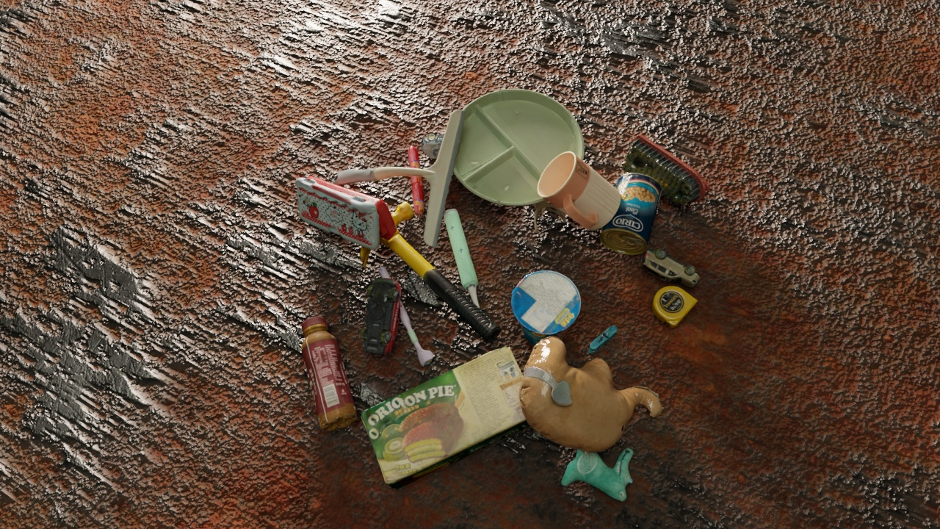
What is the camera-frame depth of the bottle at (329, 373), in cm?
103.5
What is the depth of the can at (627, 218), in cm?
107.5
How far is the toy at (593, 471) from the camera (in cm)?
94.0
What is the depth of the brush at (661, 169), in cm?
111.2
